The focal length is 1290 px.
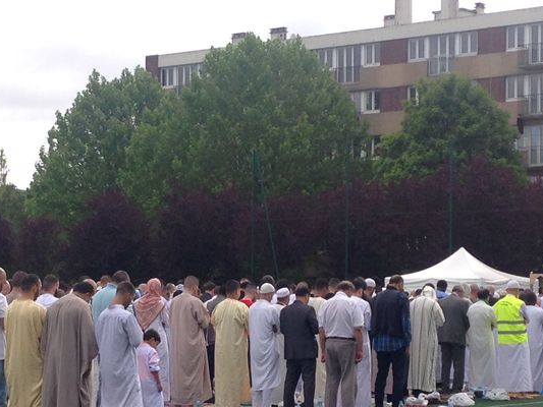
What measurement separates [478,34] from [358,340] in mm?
51165

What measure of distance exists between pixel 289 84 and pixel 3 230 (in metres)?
14.7

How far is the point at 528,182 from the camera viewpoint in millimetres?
50718

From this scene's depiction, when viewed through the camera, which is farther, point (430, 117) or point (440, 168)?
point (430, 117)

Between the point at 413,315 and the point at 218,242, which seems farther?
the point at 218,242

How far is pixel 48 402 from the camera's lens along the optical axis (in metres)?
15.0

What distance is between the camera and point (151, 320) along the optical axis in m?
18.3

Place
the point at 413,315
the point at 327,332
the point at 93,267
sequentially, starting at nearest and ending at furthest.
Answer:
1. the point at 327,332
2. the point at 413,315
3. the point at 93,267

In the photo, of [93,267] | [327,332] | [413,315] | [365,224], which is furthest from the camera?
[93,267]

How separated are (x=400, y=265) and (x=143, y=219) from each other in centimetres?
1241

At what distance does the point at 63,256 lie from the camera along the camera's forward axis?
53174 mm

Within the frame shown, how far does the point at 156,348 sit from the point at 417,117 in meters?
41.7

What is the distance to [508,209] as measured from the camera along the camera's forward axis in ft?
140

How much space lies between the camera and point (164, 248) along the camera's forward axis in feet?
160

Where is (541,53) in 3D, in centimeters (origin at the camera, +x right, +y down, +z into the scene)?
(1355, -754, 6494)

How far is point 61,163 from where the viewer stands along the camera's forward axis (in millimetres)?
66217

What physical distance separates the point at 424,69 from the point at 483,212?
1090 inches

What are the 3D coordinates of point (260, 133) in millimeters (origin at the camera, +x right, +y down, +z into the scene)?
(-500, -3110, 57529)

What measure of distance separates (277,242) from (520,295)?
817 inches

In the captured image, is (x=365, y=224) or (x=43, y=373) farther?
(x=365, y=224)

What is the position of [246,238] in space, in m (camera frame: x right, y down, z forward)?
(-0.87, 1.20, 44.18)

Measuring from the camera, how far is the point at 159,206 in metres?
58.7

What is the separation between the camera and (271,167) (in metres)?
56.4
